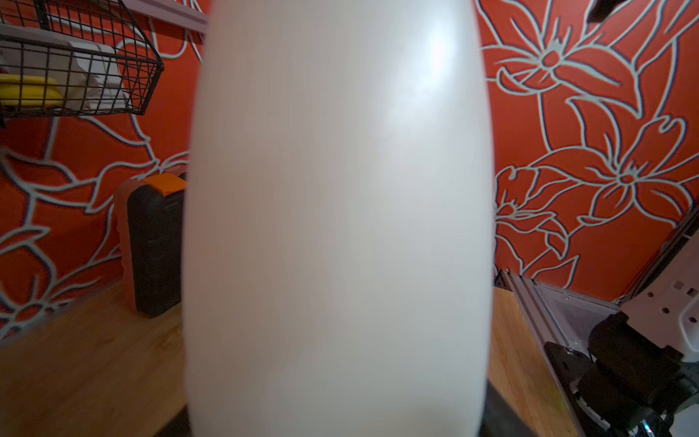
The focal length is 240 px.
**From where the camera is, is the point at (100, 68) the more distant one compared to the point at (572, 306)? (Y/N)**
N

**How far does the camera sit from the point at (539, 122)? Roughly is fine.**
518 mm

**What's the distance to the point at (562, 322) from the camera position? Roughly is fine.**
507 mm

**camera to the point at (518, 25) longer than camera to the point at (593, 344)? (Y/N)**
Y

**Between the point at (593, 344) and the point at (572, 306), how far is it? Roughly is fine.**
273 mm

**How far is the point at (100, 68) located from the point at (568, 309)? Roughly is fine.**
851 mm

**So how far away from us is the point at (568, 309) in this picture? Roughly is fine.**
551 mm

